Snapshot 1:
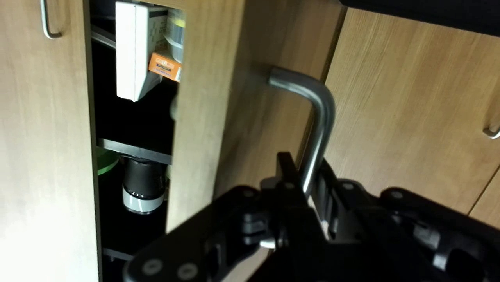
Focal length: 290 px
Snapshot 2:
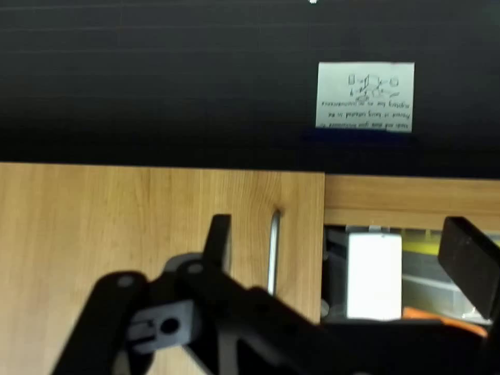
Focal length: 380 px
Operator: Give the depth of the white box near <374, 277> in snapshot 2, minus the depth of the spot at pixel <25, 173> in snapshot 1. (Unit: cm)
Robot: -24.9
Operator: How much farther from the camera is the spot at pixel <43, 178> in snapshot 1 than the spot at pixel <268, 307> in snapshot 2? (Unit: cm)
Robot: 60.8
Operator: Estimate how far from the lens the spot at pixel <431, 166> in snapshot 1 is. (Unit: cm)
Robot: 54.9
